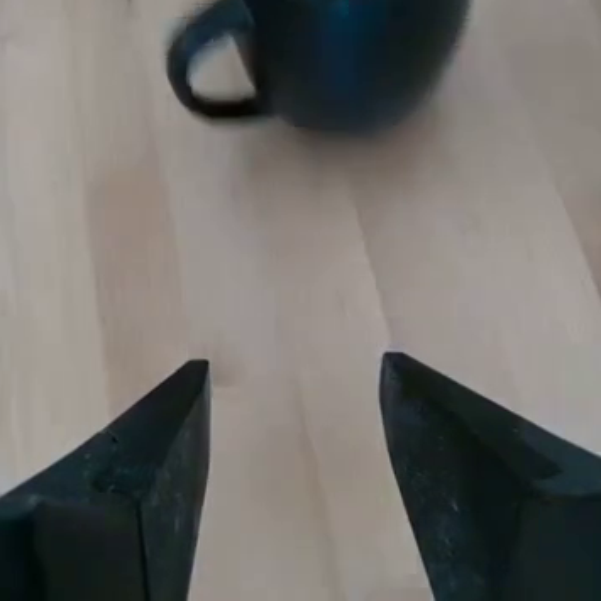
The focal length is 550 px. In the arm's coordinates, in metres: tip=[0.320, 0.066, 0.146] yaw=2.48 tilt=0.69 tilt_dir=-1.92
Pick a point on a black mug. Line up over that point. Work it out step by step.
Black mug: at (344, 49)
Where the gripper would land: (345, 432)
Gap right in the picture ~ 0.013 m
Gap up in the picture ~ 0.139 m
Picture right, in the arm's axes = (cos(yaw), sin(yaw)) = (cos(2.48), sin(2.48)) = (-0.789, 0.614)
Picture up, in the arm's axes = (-sin(yaw), cos(yaw)) = (-0.614, -0.789)
Move = gap right * picture right + gap up * picture up = 0.013 * (-0.789, 0.614) + 0.139 * (-0.614, -0.789) = (-0.096, -0.102) m
Goal = tip + move = (0.320, 0.066) + (-0.096, -0.102) = (0.224, -0.036) m
Distance to move = sqrt((-0.096)**2 + (-0.102)**2) = 0.140 m
Lined up already (within 0.02 m)? 0.140 >= 0.02, so no
